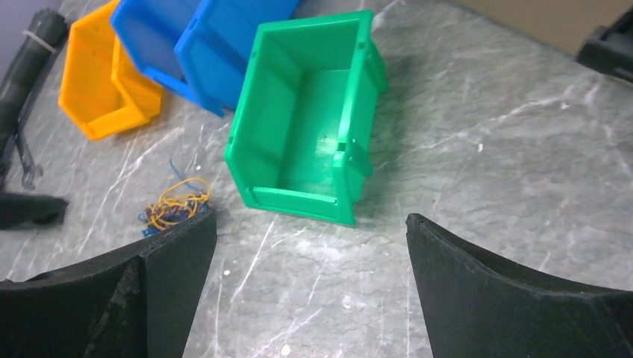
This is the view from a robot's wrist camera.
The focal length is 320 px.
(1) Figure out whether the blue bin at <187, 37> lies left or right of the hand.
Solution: left
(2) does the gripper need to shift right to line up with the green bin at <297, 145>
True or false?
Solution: false
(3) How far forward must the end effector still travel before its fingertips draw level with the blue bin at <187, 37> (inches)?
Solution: ~8.8 inches
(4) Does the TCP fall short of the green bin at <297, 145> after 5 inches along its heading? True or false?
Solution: true
